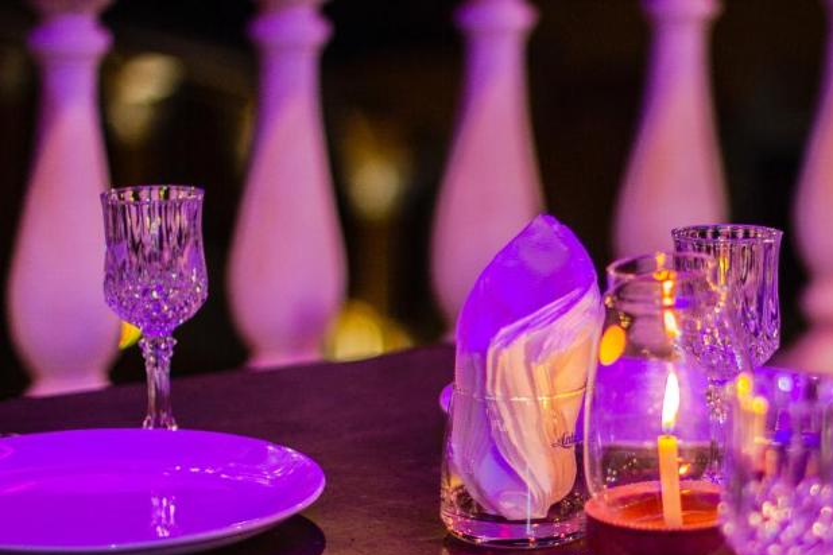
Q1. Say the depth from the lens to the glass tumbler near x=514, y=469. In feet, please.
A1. 5.2 feet

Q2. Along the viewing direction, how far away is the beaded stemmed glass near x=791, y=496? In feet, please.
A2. 4.2 feet

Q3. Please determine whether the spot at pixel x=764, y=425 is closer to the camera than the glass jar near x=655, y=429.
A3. yes

